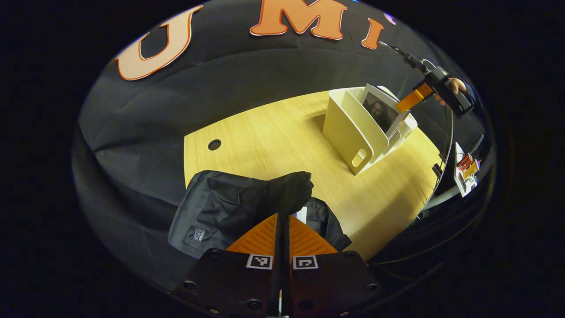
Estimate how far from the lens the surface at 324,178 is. 42.1 cm
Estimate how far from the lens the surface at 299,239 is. 9.4 cm
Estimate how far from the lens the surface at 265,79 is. 46.6 cm
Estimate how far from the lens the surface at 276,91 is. 55.5 cm
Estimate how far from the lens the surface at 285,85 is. 53.7 cm
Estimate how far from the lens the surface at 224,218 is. 31.1 cm
